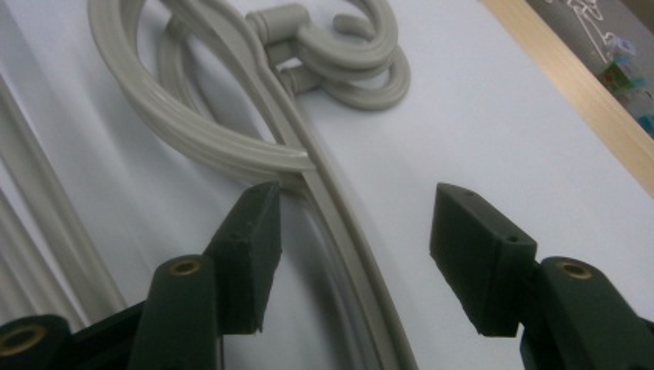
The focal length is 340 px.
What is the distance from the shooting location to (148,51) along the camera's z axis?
0.16 metres

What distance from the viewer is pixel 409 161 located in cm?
17.6

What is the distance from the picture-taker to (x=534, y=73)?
0.783ft

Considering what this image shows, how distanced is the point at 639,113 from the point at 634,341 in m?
1.94

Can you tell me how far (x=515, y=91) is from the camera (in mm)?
224

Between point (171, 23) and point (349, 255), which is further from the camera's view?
point (171, 23)

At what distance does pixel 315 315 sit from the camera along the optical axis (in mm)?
133

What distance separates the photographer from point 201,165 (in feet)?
0.47

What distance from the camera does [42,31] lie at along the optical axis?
0.15 meters

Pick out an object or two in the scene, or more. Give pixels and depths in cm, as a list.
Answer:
- hooks (363,63): 16.3 cm

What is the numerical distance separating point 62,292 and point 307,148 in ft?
0.33

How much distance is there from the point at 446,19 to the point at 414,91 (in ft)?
0.26

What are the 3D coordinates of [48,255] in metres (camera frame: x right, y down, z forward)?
(-0.098, 0.025, 0.117)

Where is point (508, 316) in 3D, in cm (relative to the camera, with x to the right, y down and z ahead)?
(4.1, 3.0, 7.4)

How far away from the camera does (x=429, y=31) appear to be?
0.735ft

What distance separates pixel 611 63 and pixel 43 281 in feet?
6.83

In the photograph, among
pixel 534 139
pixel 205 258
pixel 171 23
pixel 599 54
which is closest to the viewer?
pixel 205 258

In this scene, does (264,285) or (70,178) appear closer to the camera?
(264,285)
